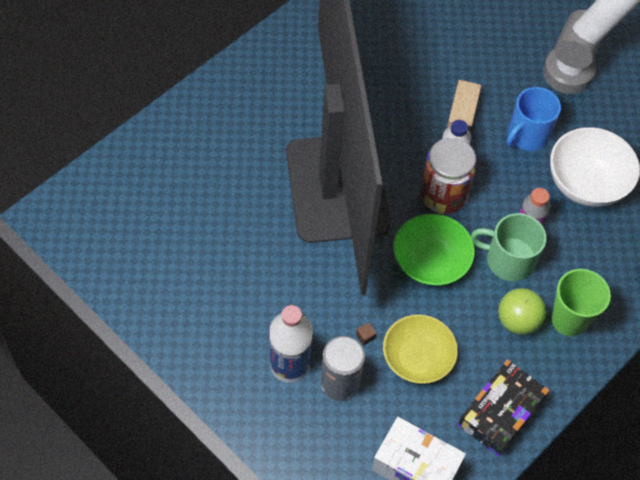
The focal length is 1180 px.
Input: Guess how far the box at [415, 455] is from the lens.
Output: The box at [415, 455] has a depth from the camera of 1.84 meters.
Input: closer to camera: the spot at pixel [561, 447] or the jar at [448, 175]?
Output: Looking at the spot at pixel [561, 447] and the jar at [448, 175], what sits nearer the lens is the jar at [448, 175].
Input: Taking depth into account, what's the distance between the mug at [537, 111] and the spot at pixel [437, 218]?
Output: The straight-line distance between the mug at [537, 111] and the spot at pixel [437, 218] is 0.32 meters.
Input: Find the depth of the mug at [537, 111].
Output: Looking through the camera, the mug at [537, 111] is about 2.22 meters away.
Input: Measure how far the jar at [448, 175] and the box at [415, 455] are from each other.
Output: Straight-line distance, the jar at [448, 175] to the box at [415, 455]: 0.49 meters.
